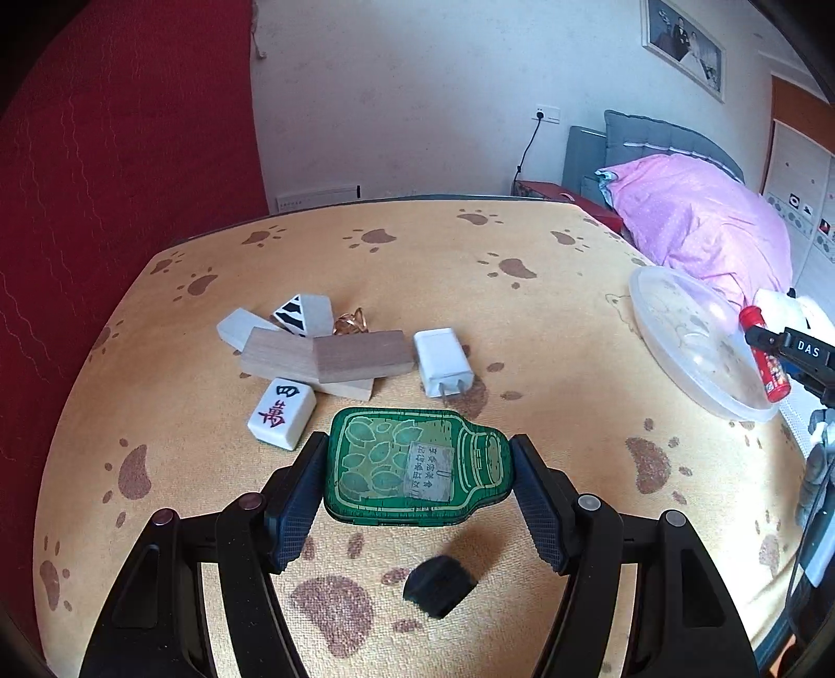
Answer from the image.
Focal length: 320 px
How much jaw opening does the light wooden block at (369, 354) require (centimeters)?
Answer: About 2.9 centimeters, judging by the image.
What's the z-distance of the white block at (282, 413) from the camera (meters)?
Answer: 0.173 meters from the camera.
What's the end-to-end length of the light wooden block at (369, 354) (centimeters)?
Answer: It's 6.2 centimeters long.
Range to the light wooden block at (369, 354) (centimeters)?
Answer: 19.7 centimeters or so.
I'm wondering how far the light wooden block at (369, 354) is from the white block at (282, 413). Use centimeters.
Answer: It comes to 6.4 centimeters.
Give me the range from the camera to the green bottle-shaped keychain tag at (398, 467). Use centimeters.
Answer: I'd say 10.1 centimeters.
